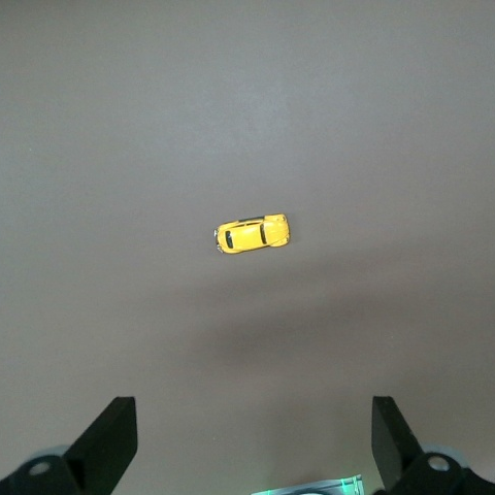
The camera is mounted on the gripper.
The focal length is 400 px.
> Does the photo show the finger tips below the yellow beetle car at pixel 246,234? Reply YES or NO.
YES
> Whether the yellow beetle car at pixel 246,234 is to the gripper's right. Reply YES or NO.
NO
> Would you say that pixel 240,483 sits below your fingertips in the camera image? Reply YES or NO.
YES
